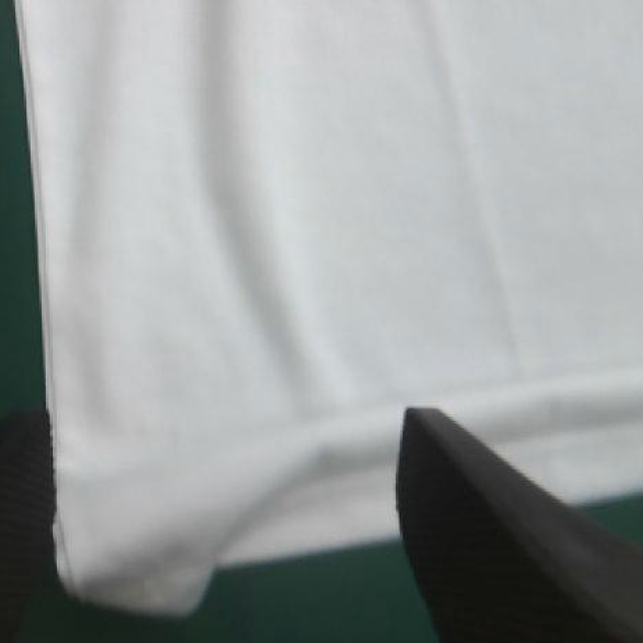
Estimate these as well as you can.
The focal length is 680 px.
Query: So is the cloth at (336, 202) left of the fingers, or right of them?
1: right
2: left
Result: 1
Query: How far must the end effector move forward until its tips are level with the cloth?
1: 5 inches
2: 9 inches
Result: 1
